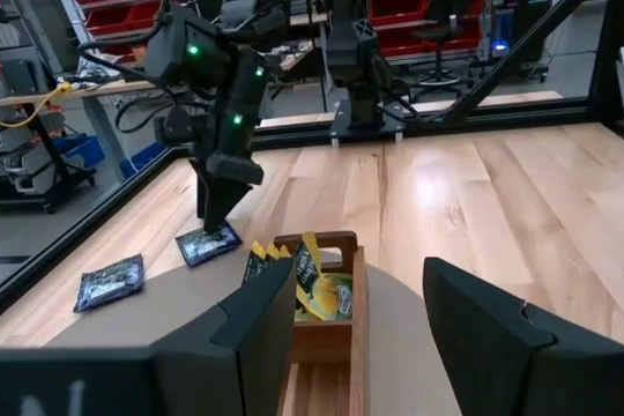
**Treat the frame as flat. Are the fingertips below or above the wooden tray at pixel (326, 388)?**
The fingertips appear above the wooden tray at pixel (326, 388) in the frame.

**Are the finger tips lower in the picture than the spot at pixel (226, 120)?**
Yes.

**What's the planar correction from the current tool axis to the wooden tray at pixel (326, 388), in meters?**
You'd move 0.011 m left and 0.145 m down.

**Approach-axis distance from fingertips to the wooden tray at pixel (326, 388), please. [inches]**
4.0 in along the approach axis.

